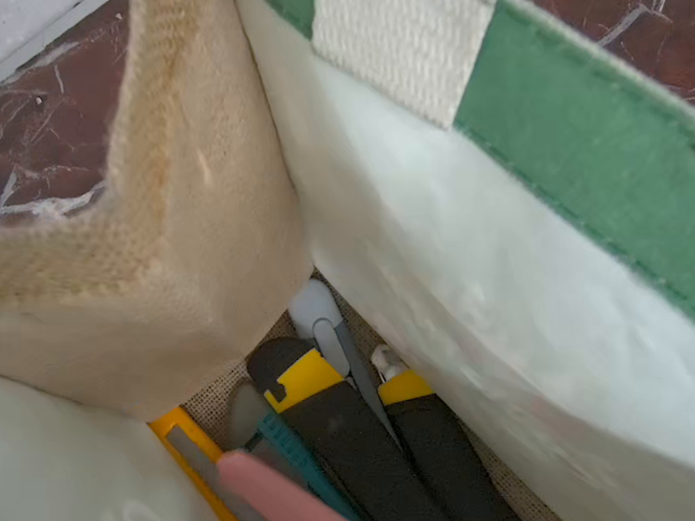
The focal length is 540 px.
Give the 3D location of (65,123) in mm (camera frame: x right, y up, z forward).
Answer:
(-193, 86, 365)

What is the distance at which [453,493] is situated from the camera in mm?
277

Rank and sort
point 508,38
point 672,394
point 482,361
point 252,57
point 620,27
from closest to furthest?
point 508,38 < point 672,394 < point 252,57 < point 482,361 < point 620,27

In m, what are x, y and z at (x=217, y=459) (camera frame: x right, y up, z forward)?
(-0.073, -0.104, 0.282)

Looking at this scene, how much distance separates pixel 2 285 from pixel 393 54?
9.6 centimetres

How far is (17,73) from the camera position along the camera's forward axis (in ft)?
1.24

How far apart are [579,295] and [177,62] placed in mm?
104

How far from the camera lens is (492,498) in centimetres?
27.9

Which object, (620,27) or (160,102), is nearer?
(160,102)

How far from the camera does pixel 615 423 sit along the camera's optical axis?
0.15 metres

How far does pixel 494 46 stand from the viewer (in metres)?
0.11

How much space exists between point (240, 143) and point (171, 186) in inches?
1.82

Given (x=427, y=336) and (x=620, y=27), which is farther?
(x=620, y=27)

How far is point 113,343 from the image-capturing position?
0.503 feet

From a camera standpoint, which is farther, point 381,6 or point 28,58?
point 28,58

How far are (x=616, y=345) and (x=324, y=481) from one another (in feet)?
0.63

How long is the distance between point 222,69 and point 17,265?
73 millimetres

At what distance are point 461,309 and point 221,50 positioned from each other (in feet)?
0.33

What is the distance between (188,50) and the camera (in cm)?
13.1

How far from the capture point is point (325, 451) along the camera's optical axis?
277 millimetres

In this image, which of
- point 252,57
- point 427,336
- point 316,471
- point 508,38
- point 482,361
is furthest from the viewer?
point 316,471

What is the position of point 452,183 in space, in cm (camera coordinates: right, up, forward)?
(2.5, 1.6, 13.7)

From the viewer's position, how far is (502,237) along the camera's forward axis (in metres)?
0.14
